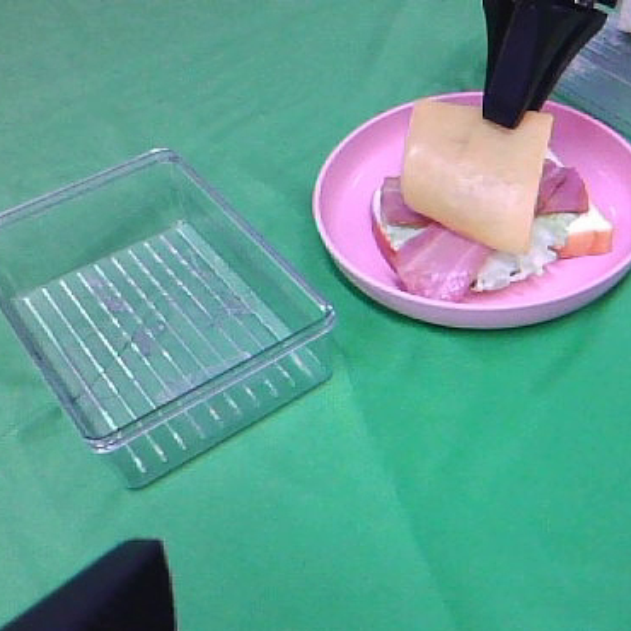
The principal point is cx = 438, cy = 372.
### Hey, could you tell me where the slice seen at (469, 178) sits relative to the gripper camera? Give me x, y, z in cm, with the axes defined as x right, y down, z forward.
(1.7, -10.7, 46.5)

